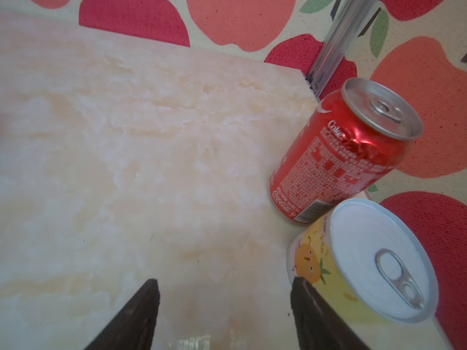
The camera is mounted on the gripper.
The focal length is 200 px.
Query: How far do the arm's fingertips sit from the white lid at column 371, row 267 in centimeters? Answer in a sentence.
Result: The separation between the fingertips and the white lid at column 371, row 267 measures 10.4 centimetres.
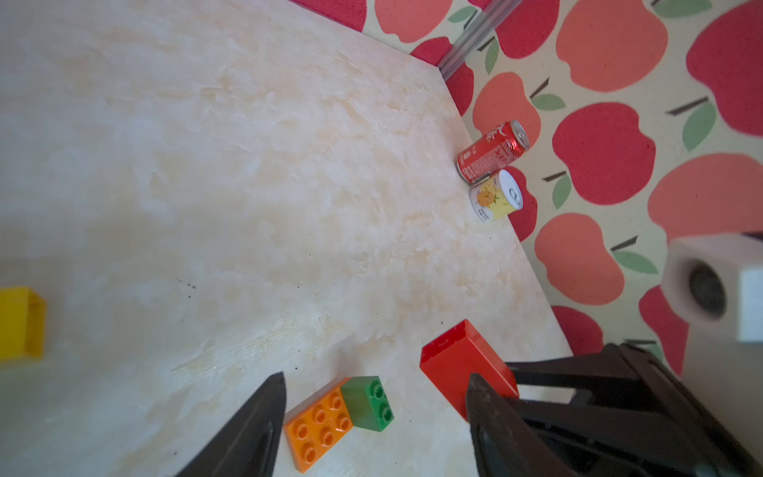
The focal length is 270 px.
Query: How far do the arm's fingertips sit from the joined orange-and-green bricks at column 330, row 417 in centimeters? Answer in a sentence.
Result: The separation between the fingertips and the joined orange-and-green bricks at column 330, row 417 measures 15.3 centimetres.
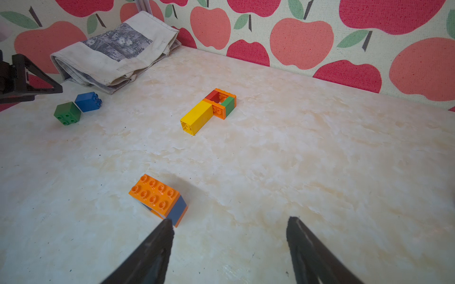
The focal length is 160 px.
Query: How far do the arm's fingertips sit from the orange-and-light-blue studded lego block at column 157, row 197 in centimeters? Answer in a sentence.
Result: The separation between the fingertips and the orange-and-light-blue studded lego block at column 157, row 197 measures 15.6 centimetres.
